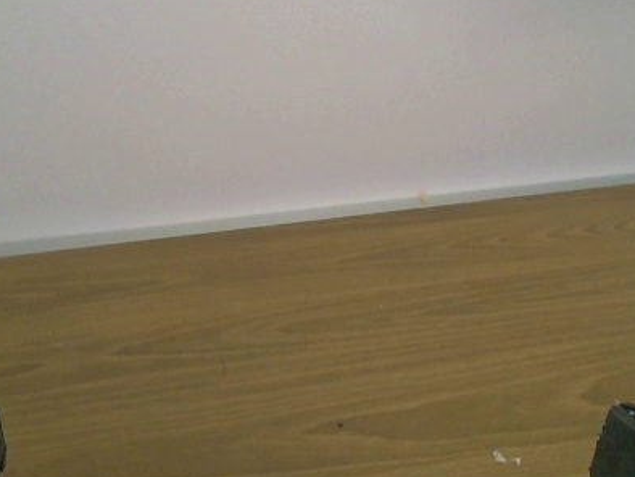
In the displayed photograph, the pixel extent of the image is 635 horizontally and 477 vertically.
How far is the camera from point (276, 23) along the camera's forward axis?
0.499 metres

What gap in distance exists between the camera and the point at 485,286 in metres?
0.529

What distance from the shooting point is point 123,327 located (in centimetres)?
48.4

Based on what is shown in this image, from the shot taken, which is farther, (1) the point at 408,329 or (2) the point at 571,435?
(1) the point at 408,329

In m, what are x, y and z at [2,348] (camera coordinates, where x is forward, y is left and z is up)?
(0.466, 0.237, -0.083)

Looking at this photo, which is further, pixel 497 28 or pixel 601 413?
pixel 497 28

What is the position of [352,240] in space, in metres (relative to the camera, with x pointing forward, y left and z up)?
(0.568, -0.031, -0.002)

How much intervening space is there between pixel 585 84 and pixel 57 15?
46.9cm

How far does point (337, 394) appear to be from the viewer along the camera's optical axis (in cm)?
44.4

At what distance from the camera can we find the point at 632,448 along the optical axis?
0.086m

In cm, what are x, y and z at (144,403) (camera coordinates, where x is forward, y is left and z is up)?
(43.4, 12.0, -11.4)

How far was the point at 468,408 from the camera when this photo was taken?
438mm

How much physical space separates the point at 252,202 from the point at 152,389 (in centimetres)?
22.3

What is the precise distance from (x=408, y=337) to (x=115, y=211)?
292 millimetres

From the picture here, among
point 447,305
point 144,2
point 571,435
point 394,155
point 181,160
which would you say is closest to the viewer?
point 571,435

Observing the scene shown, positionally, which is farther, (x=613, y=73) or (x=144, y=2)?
(x=613, y=73)

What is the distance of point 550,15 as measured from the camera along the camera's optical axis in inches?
21.49

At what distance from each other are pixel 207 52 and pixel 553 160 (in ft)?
1.211

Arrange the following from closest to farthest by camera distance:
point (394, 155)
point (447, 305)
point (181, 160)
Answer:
1. point (447, 305)
2. point (181, 160)
3. point (394, 155)

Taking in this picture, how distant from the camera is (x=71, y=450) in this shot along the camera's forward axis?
0.405 meters

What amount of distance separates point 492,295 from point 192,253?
0.834ft

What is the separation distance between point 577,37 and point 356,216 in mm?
253

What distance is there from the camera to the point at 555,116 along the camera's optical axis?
2.027ft
